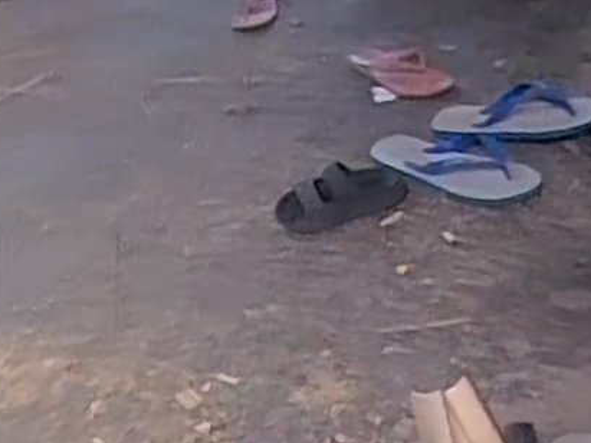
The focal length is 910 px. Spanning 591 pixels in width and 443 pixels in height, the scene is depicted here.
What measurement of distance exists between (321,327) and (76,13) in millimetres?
834

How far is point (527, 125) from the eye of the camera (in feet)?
4.298

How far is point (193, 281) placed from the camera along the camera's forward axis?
47.67 inches

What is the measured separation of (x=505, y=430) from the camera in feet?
3.116

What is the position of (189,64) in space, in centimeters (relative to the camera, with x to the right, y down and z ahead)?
(-18.6, -27.3, 160.8)

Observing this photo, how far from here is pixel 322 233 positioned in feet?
4.093

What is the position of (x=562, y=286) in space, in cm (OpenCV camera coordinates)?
(32.3, 8.0, 112.1)

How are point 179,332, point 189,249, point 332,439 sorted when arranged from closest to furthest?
1. point 332,439
2. point 179,332
3. point 189,249

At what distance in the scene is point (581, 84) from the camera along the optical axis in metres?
1.332

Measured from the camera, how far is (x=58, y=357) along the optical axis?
1112 mm

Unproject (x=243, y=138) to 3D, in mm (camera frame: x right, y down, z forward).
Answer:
(-85, -134, 1497)

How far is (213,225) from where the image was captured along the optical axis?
1304 mm

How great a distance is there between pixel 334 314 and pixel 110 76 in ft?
2.321

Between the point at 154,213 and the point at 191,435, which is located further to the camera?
the point at 154,213

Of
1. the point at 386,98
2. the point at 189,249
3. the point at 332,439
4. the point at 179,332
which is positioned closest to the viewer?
the point at 332,439

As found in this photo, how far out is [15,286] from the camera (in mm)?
1212

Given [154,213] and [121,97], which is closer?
[154,213]

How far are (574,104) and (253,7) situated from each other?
670 millimetres

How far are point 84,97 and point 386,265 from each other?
0.671 meters

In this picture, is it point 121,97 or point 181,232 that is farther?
point 121,97

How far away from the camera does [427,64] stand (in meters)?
1.532

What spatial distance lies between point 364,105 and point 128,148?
16.20 inches

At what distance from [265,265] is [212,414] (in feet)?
0.870
